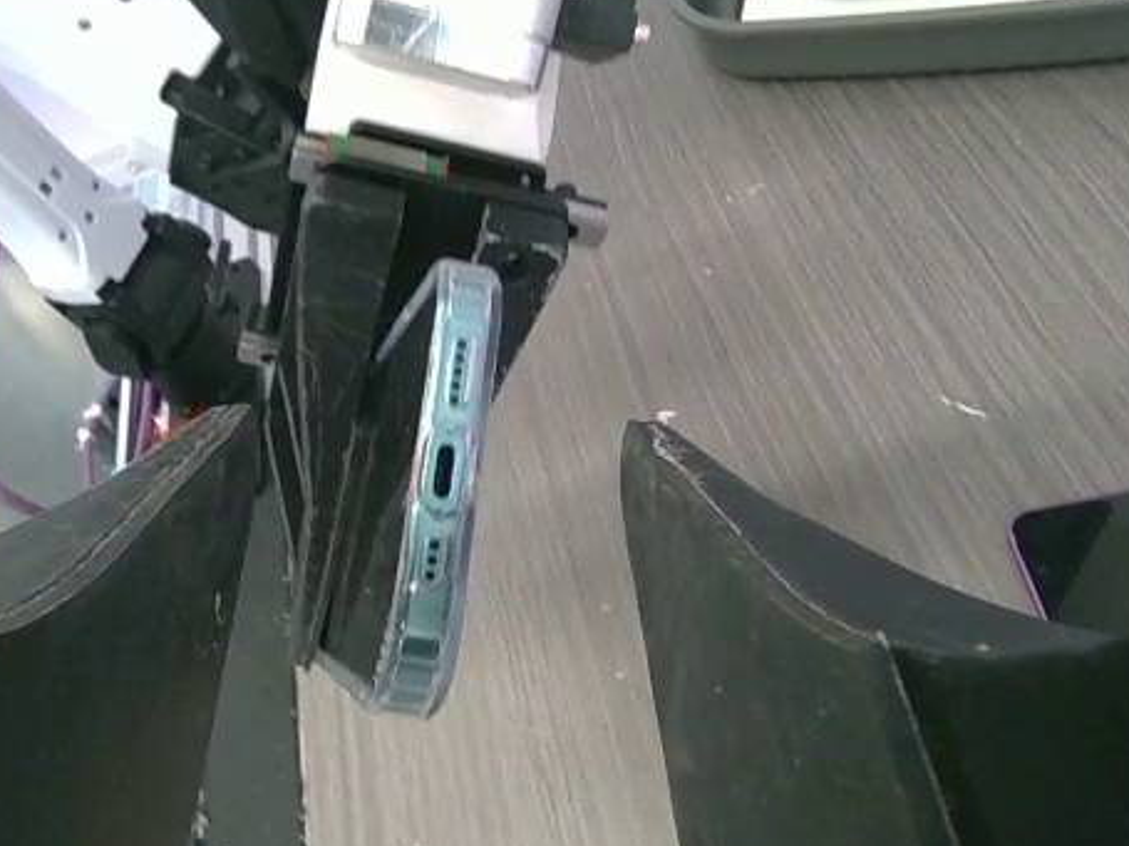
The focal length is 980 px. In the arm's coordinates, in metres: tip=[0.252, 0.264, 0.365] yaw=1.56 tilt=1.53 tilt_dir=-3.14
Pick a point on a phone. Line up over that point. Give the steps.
Phone: at (403, 596)
Going straight down, the gripper lands at: (437, 442)
Gap right in the picture ≈ -0.009 m
Gap up in the picture ≈ -0.020 m
Picture right, in the arm's axes = (cos(yaw), sin(yaw)) = (cos(1.56), sin(1.56)) = (0.011, 1.000)
Picture up, in the arm's axes = (-sin(yaw), cos(yaw)) = (-1.000, 0.011)
Move = gap right * picture right + gap up * picture up = -0.009 * (0.011, 1.000) + (-0.020) * (-1.000, 0.011) = (0.020, -0.009) m
New position = tip + move = (0.252, 0.264) + (0.020, -0.009) = (0.272, 0.255) m
Distance to move = sqrt(0.020^2 + (-0.009)^2) = 0.022 m
Already lined up (within 0.02 m)? 0.022 >= 0.02, so no
